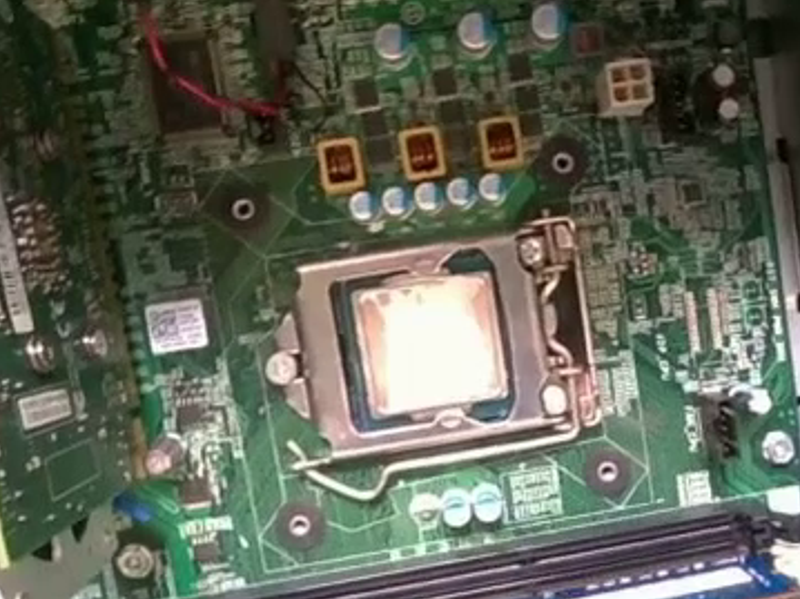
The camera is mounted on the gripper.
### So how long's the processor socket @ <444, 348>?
7.6cm

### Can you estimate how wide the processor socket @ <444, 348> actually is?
5.1cm

